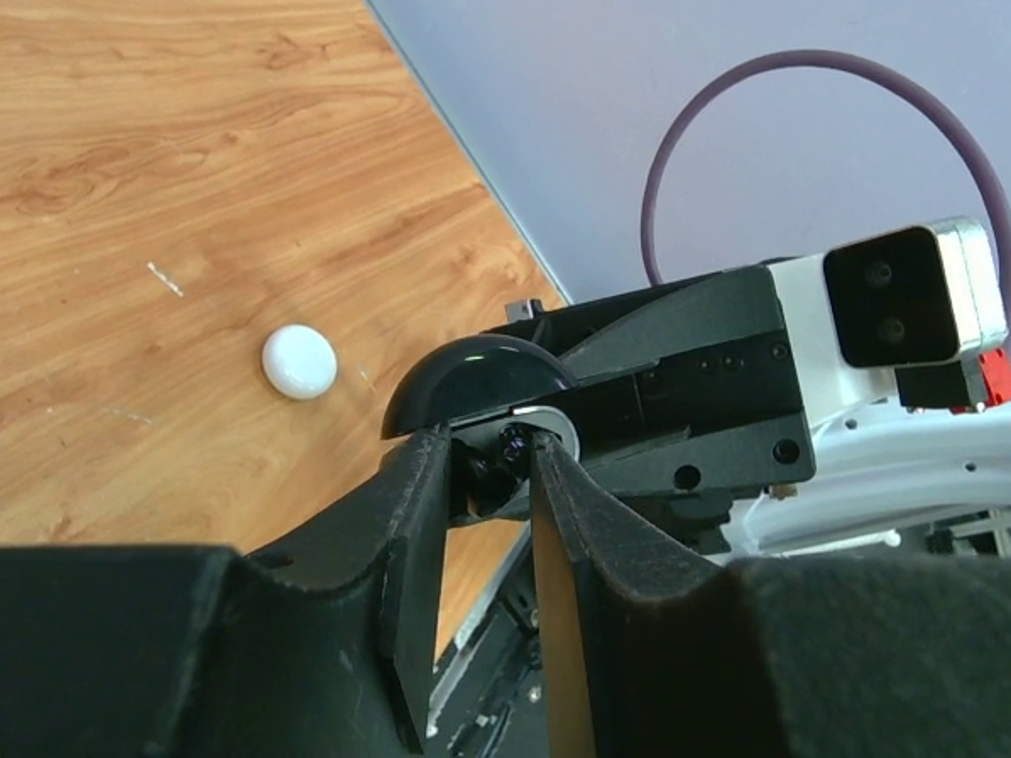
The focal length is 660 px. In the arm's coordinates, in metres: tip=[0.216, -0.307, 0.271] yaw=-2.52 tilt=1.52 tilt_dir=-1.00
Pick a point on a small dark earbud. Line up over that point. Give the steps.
Small dark earbud: pixel (513, 445)
Spot straight below the gripper: (111, 631)
Gap right in the image ~ 0.008 m
Gap up in the image ~ 0.001 m
Image right, in the arm's axes = (cos(yaw), sin(yaw)) = (cos(-2.52), sin(-2.52)) = (-0.813, -0.582)
Image up, in the arm's axes = (-sin(yaw), cos(yaw)) = (0.582, -0.813)
Move = gap right * image right + gap up * image up = 0.008 * (-0.813, -0.582) + 0.001 * (0.582, -0.813) = (-0.006, -0.005) m
Goal = tip + move = (0.216, -0.307) + (-0.006, -0.005) = (0.210, -0.312) m
Distance to move = sqrt((-0.006)**2 + (-0.005)**2) = 0.008 m
Lined up before moving (within 0.02 m)? 0.008 < 0.02, so yes
